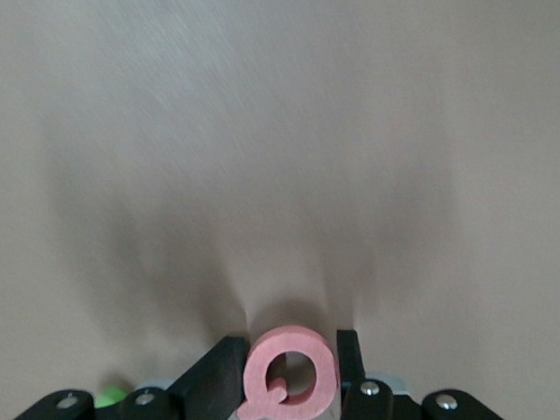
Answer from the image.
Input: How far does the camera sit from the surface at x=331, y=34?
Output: 15.4 cm
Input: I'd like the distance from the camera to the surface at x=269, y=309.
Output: 16.3 cm
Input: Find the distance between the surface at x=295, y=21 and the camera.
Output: 15.3 cm
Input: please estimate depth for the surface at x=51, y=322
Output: 16.0 cm
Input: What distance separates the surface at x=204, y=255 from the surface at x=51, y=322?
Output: 5.8 cm
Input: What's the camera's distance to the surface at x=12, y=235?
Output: 15.6 cm
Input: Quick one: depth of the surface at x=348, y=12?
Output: 15.3 cm
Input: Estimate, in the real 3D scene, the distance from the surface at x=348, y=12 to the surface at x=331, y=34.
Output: 1.0 cm
